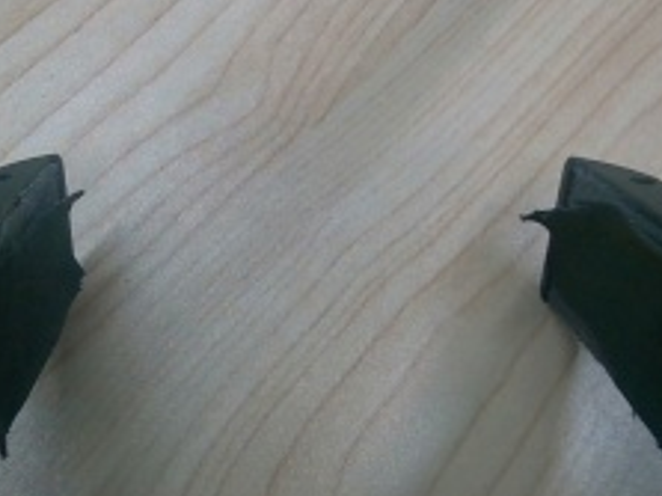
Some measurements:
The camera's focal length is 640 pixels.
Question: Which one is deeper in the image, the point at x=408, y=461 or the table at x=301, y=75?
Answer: table at x=301, y=75

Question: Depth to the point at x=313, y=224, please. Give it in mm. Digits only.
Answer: 106

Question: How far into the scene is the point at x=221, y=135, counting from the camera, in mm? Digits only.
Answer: 111

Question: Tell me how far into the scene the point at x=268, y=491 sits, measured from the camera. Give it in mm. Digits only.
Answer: 91

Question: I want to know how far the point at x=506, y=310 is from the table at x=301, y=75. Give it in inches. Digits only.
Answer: 2.1

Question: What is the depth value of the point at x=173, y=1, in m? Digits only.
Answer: 0.121

